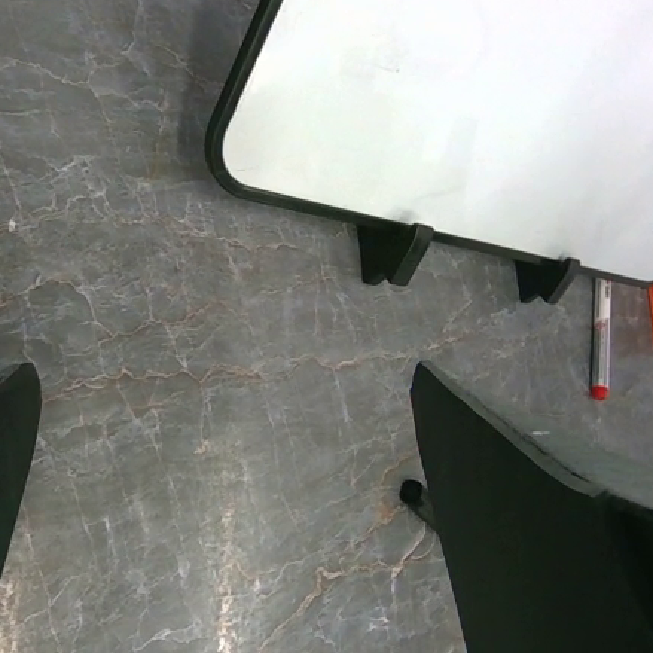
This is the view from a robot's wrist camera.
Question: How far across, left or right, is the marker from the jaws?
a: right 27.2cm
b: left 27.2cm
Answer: a

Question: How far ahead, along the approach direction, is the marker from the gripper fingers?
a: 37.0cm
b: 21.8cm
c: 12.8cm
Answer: b

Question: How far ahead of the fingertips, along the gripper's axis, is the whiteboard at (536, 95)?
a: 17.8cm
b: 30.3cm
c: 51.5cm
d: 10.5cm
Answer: a

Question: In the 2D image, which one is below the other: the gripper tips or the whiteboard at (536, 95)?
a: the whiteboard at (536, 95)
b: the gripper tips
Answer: b

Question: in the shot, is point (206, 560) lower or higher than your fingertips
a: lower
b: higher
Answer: a

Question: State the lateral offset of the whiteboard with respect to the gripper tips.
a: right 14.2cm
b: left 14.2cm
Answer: a

